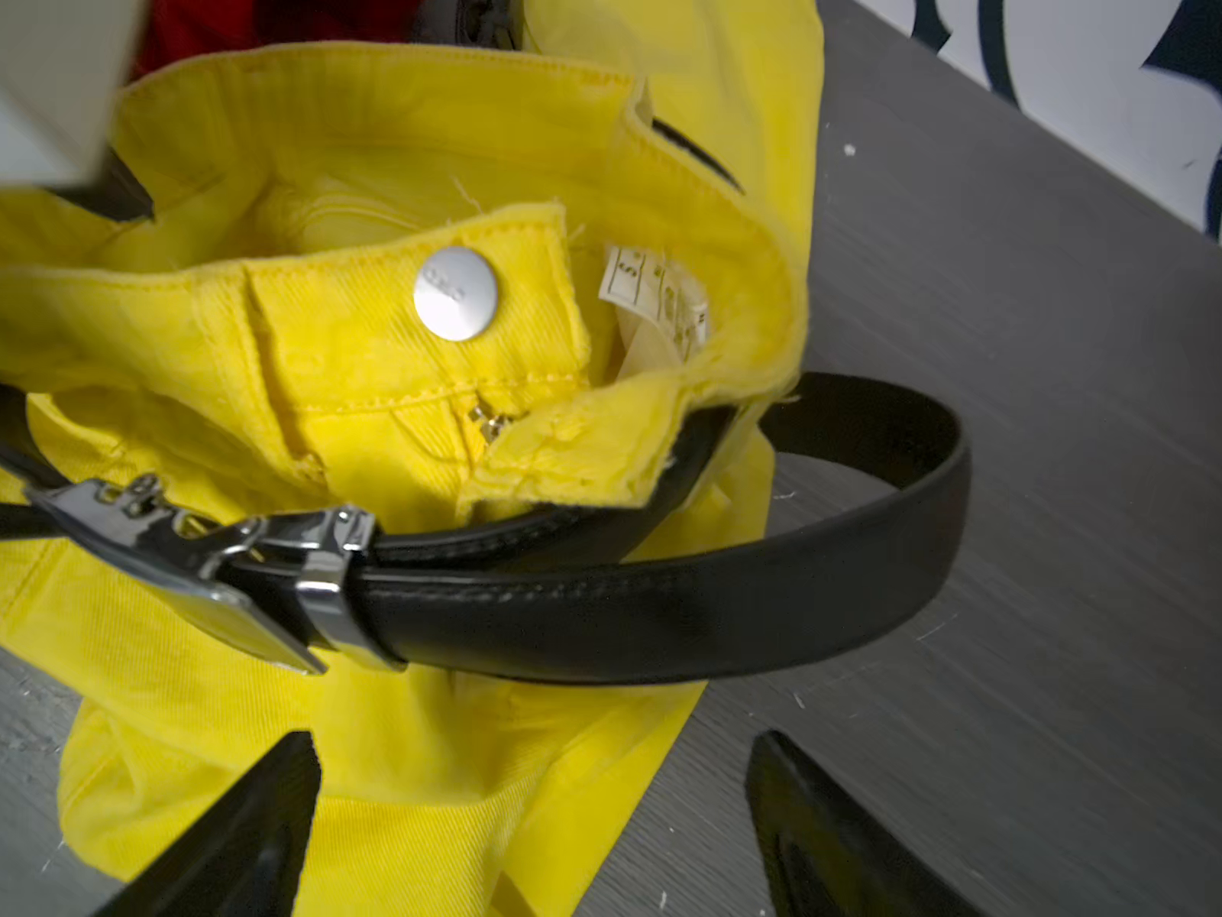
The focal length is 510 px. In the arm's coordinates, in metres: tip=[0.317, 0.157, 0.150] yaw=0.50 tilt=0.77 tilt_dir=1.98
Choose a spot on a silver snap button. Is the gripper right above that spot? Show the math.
Silver snap button: pixel (455, 295)
Where the gripper would land: (522, 686)
Gap right in the picture ~ -0.022 m
Gap up in the picture ~ 0.087 m
Picture right, in the arm's axes = (cos(yaw), sin(yaw)) = (cos(0.50), sin(0.50)) = (0.878, 0.479)
Picture up, in the arm's axes = (-sin(yaw), cos(yaw)) = (-0.479, 0.878)
Move = gap right * picture right + gap up * picture up = -0.022 * (0.878, 0.479) + 0.087 * (-0.479, 0.878) = (-0.061, 0.066) m
New position = tip + move = (0.317, 0.157) + (-0.061, 0.066) = (0.256, 0.223) m
Distance to move = sqrt((-0.061)**2 + 0.066**2) = 0.090 m
Lined up (within 0.02 m)? 0.090 >= 0.02, so no
